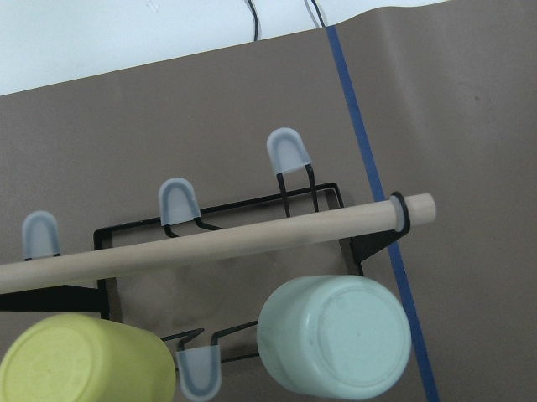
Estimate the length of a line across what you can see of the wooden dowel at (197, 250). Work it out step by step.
Actual size ≈ 1.3 cm
Edge pixels: (195, 234), (199, 262)
Size in pixels = √((199 - 195)² + (262 - 234)²) = 28 px
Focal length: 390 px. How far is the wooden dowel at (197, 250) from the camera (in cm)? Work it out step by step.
Distance = focal length × actual size / size in pixels = 390 × 1.3 / 28 = 18.1 cm
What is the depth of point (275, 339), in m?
0.227
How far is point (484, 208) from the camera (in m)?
0.359
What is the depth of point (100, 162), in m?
0.396
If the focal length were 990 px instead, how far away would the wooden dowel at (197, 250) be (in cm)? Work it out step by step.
Distance = focal length × actual size / size in pixels = 990 × 1.3 / 28 = 46.0 cm
